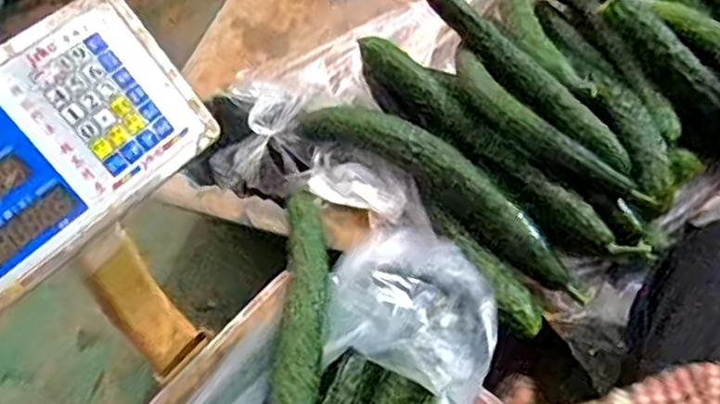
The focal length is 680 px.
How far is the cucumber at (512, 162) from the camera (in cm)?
70.6
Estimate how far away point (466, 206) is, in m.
0.683
